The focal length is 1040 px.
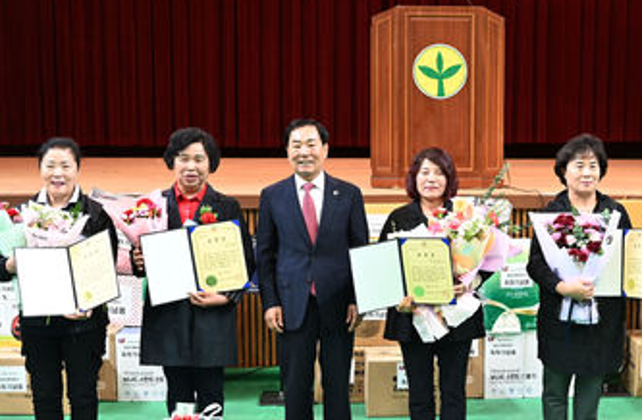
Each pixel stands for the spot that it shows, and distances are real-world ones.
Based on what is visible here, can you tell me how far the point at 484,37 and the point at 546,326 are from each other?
1979 mm

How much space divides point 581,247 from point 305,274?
38.0 inches

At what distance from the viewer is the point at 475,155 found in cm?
537

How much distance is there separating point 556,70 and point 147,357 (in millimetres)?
7169

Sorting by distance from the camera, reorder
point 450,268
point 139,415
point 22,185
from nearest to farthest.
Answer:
1. point 450,268
2. point 139,415
3. point 22,185

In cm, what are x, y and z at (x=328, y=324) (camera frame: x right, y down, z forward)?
(3, 41, 372)

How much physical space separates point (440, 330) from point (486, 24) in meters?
2.18

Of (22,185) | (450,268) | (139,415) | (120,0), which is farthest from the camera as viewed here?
(120,0)

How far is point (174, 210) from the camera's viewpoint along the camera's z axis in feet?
12.4

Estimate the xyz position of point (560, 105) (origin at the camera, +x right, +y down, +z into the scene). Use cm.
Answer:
(232, -102, 1004)

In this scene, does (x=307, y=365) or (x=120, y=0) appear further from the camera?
(x=120, y=0)

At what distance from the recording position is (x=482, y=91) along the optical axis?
533cm

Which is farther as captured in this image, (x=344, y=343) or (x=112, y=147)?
(x=112, y=147)

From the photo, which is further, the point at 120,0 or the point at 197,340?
the point at 120,0

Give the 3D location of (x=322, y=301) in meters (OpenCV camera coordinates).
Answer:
(0.01, 0.33, 3.69)

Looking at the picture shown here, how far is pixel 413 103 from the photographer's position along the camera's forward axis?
5.31 meters

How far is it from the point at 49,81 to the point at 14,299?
538 cm

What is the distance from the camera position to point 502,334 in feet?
16.4

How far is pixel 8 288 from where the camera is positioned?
5.15 meters

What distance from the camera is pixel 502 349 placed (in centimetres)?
499

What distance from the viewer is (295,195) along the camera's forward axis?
12.2 feet

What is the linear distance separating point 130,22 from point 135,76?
0.51 metres

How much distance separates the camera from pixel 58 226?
360 cm
